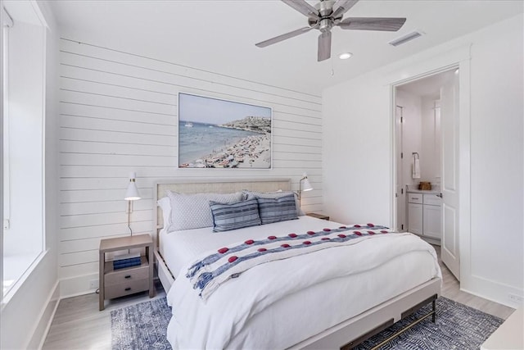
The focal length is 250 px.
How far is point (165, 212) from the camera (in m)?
2.810
